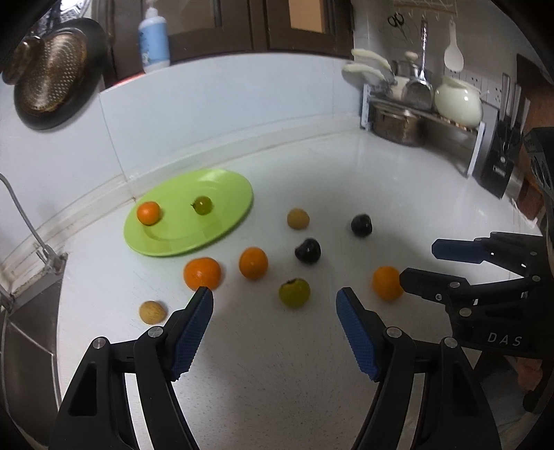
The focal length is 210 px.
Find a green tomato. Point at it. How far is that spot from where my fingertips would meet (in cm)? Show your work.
Where the fingertips would meet: pixel (274, 290), depth ≈ 13.1 cm
Green tomato: pixel (295, 293), depth ≈ 18.3 cm
Ahead = object depth − fingertip depth = 18.3 − 13.1 = 5.2 cm
Right of the fingertips ≈ 1.8 cm
Down from the fingertips ≈ 1.7 cm
Straight-line distance = √(ahead² + right² + down²) = √(5.2² + 1.8² + 1.7²) = 5.8 cm
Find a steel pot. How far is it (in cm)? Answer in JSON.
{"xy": [399, 125], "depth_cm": 48.1}
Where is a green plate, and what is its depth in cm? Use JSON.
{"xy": [181, 230], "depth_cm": 28.3}
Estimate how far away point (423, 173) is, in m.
0.383
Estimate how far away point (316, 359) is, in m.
0.155
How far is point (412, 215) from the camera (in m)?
0.280
